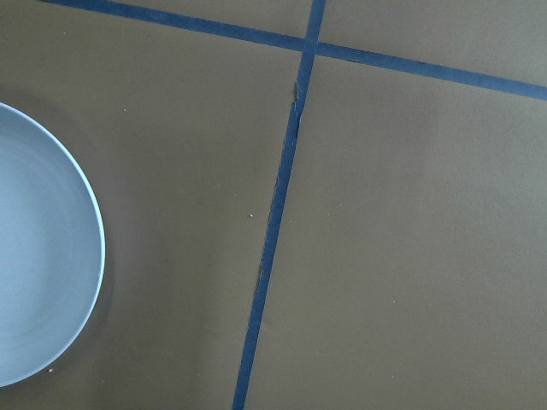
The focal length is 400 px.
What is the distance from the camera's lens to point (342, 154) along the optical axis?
1.041 feet

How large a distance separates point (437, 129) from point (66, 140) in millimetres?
298

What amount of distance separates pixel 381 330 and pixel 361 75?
20.8cm

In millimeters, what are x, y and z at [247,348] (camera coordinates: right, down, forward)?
(-23, 120, 329)

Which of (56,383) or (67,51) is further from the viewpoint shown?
(56,383)

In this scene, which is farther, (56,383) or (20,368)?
(56,383)

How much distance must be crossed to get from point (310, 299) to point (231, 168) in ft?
0.412

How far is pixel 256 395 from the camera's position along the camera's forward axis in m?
0.332

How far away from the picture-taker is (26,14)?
1.018 ft

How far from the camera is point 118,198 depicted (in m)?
0.321

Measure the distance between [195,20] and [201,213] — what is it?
5.97 inches

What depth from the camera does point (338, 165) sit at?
0.318 metres

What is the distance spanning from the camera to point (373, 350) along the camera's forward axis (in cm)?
32.9

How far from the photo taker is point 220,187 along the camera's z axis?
0.320m

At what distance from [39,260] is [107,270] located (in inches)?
2.06

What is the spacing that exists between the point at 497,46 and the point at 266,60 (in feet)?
0.598

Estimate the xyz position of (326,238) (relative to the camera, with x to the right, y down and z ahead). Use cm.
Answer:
(4.2, 2.9, 32.3)

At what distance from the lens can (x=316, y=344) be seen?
329 millimetres

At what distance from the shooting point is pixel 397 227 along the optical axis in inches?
12.67

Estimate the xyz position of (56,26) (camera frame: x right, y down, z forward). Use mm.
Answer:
(-172, -140, 311)
